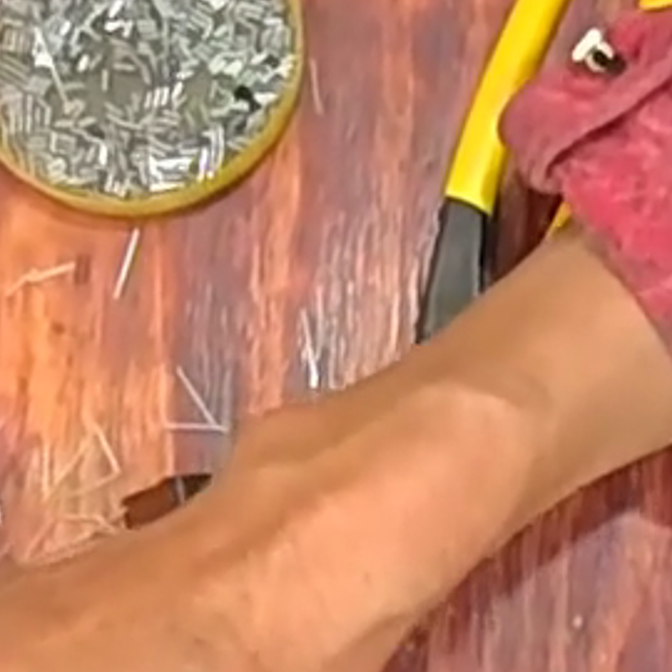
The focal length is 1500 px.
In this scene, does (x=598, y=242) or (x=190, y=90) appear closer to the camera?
(x=598, y=242)

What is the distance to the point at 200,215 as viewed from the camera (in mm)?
368

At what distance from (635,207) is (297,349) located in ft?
0.33

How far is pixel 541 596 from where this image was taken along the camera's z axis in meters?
0.34

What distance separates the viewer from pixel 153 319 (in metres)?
0.36

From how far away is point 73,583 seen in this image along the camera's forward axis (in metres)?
0.28

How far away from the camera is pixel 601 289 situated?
0.29 m

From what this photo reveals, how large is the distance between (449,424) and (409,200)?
0.351ft

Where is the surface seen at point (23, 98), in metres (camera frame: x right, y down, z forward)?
(-0.077, -0.059, 0.374)

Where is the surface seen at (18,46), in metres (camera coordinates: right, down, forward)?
(-0.079, -0.072, 0.377)

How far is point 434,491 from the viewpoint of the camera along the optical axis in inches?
10.53

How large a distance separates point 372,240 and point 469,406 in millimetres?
100

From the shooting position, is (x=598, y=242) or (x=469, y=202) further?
(x=469, y=202)

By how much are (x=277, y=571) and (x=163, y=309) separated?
11.4 cm

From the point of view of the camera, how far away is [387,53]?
1.232 feet

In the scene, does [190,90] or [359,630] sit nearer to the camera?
[359,630]

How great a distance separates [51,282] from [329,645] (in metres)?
0.14

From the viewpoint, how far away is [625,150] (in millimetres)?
294

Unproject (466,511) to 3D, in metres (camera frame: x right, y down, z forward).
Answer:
(0.023, 0.031, 0.267)

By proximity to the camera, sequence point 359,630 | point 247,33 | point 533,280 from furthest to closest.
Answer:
point 247,33 > point 533,280 > point 359,630

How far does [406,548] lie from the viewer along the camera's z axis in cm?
26.5

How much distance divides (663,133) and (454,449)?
7.6 cm

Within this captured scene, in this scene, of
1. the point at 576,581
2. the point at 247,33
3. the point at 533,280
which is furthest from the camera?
the point at 247,33
